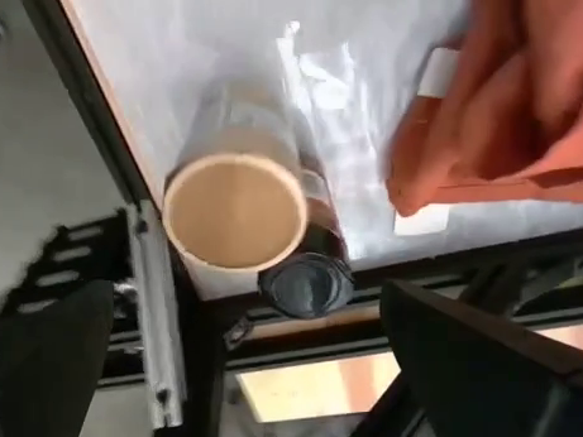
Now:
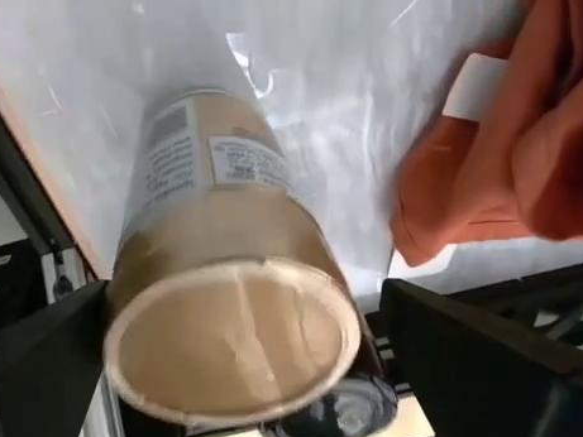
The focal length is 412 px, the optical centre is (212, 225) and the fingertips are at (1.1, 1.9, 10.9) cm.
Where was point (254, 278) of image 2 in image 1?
[237, 162]
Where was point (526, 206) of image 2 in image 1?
[473, 156]
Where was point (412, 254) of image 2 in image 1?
[402, 206]
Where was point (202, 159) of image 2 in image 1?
[224, 112]
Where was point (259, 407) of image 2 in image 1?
[252, 262]
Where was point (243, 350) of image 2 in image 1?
[239, 213]
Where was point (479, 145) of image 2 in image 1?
[441, 114]
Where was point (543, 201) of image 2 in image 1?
[481, 151]
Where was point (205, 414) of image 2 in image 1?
[220, 266]
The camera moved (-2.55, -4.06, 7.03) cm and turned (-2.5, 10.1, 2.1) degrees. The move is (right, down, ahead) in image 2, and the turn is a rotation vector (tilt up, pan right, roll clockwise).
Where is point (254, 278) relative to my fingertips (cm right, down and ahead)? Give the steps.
Same point in image 1: (237, 162)
Lens distortion: small
With the camera's turn undone = (237, 162) rotated by (2.5, -10.1, -2.1) degrees = (161, 143)
Disparity in y = 143 - 278 = -135 px
Pixels from centre = 143 - 225 = -82 px
Depth = (focal length * move down - pixels from centre * move ahead) / disparity = (412 * (-4.06) - (-82) * 7.03) / (-135) = (-1672.72 - (-576.46)) / (-135) = -1096.26 / (-135) = 8.1 cm
Right of the camera = (x - centre x) * depth / focal length = (254 - 212) * 8.1 / 412 = 0.8 cm
Down from the camera = (y - centre y) * depth / focal length = (278 - 225) * 8.1 / 412 = 1.0 cm
Offset = (right, down, depth) - fingertips = (0.8, 1.0, 8.1) - (1.1, 1.9, 10.9) = (-0.3, -0.9, -2.8) cm
Between the fingers? maybe
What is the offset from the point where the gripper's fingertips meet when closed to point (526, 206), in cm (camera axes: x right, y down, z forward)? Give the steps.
Same point in image 1: (473, 156)
Lens distortion: small
With the camera's turn undone = (473, 156) rotated by (2.5, -10.1, -2.1) degrees = (380, 137)
Disparity in x = 380 - 526 = -146 px
Pixels from centre = 380 - 212 = 168 px
Depth = (focal length * move right - pixels from centre * move ahead) / disparity = (412 * (-2.55) - 168 * 7.03) / (-146) = (-1050.6 - 1181.04) / (-146) = -2231.64 / (-146) = 15.3 cm
Right of the camera = (x - centre x) * depth / focal length = (526 - 212) * 15.3 / 412 = 11.7 cm
Down from the camera = (y - centre y) * depth / focal length = (206 - 225) * 15.3 / 412 = -0.7 cm
Offset = (right, down, depth) - fingertips = (11.7, -0.7, 15.3) - (1.1, 1.9, 10.9) = (10.6, -2.6, 4.4) cm
Between the fingers? no
